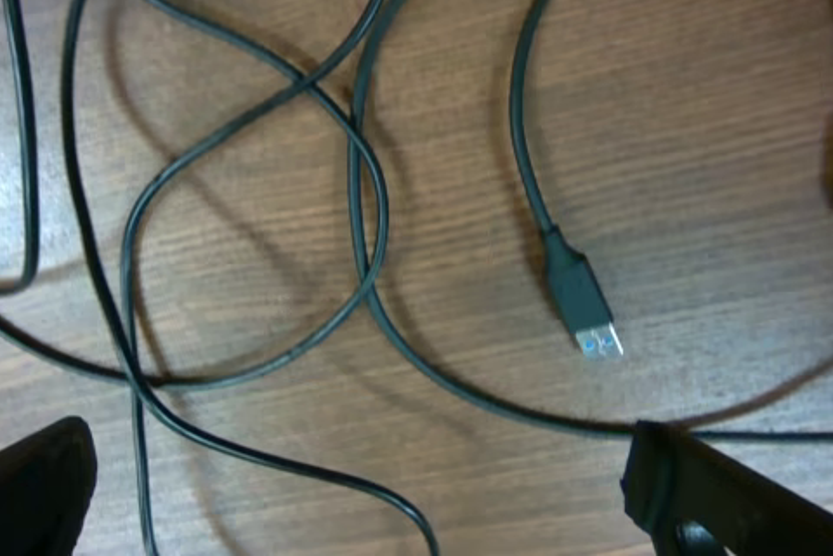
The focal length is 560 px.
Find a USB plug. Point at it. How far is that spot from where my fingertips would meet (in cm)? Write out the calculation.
Where the fingertips would meet: at (368, 449), depth: about 9.5 cm
USB plug: at (577, 296), depth: about 18.0 cm
Forward = object depth - fingertip depth = 18.0 - 9.5 = 8.5 cm
Right of the fingertips: about 6.7 cm
Down from the fingertips: about -1.7 cm
Distance = sqrt(forward^2 + right^2 + down^2) = sqrt(8.5^2 + 6.7^2 + (-1.7)^2) = 11.0 cm
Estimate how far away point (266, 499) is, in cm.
20.4
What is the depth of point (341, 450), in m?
0.20
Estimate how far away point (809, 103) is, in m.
0.17
